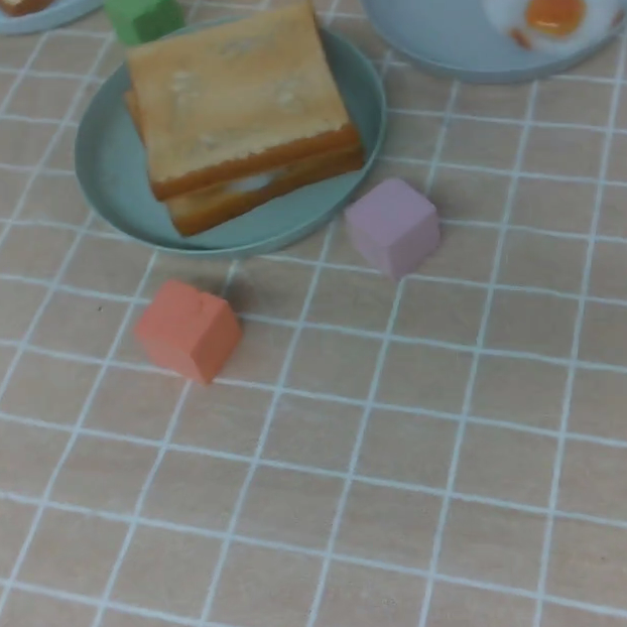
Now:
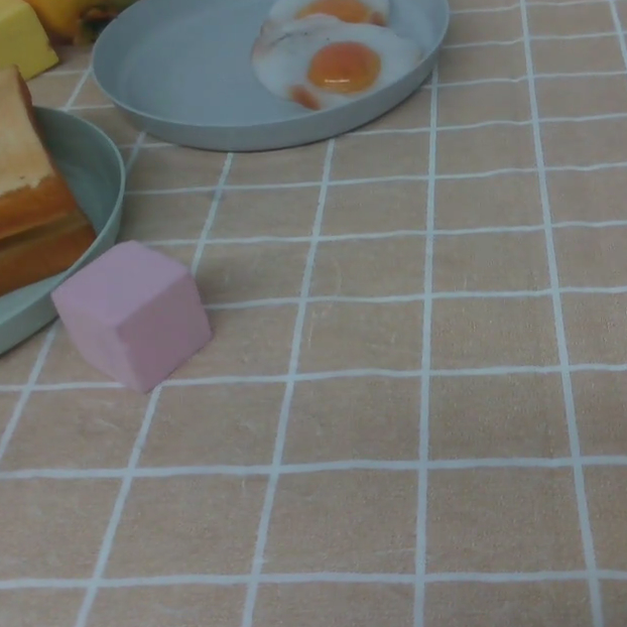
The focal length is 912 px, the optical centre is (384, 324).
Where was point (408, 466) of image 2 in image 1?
[563, 362]
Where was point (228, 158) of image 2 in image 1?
[454, 86]
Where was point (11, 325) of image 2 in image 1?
[312, 222]
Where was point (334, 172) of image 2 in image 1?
[535, 113]
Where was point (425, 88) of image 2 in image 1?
[618, 37]
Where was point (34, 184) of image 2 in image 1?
[337, 129]
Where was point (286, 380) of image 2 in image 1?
[488, 287]
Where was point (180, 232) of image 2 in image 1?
[418, 152]
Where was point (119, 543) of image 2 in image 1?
[382, 382]
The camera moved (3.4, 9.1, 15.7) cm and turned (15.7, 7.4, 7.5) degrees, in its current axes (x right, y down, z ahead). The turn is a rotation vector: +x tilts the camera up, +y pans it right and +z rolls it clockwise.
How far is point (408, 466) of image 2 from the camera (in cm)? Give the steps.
Same point in image 1: (563, 362)
Lens distortion: small
Without the rotation = (563, 362) rotated by (-15.7, -7.4, -7.5) degrees = (468, 601)
Parallax in y = 601 − 466 = 135 px
Pixels from centre = 601 − 324 = 277 px
Depth = (focal length × move down − pixels from centre × move ahead) ÷ parallax = (912 × 9.1 − 277 × 15.7) ÷ 135 = (8299.2 − 4348.9) ÷ 135 = 3950.3 ÷ 135 = 29.3 cm
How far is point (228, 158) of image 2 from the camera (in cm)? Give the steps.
Same point in image 1: (454, 86)
Lens distortion: small
Without the rotation = (454, 86) rotated by (-15.7, -7.4, -7.5) degrees = (321, 342)
Parallax in y = 342 − 158 = 184 px
Pixels from centre = 342 − 324 = 18 px
Depth = (focal length × move down − pixels from centre × move ahead) ÷ parallax = (912 × 9.1 − 18 × 15.7) ÷ 184 = (8299.2 − 282.6) ÷ 184 = 8016.6 ÷ 184 = 43.6 cm
